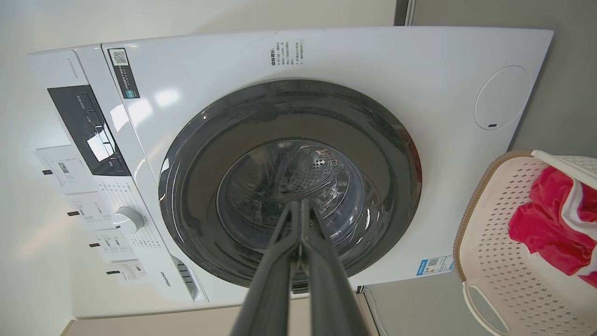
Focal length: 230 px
Determine whether the surface at [139, 105] is located at a distance greater than 90cm from the camera. Return JSON. -> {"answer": false}
how about the surface at [495, 274], is it farther than 30cm from the camera
Return JSON. -> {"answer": true}
Check whether the distance from the camera to the surface at [282, 138] exceeds 20cm. Return JSON. -> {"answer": true}
How far from the camera would you say the surface at [444, 105] is in cm? Return JSON. -> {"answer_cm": 40.6}
From the camera, how far is the surface at [165, 142] in cm? Return JSON. -> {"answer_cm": 40.2}
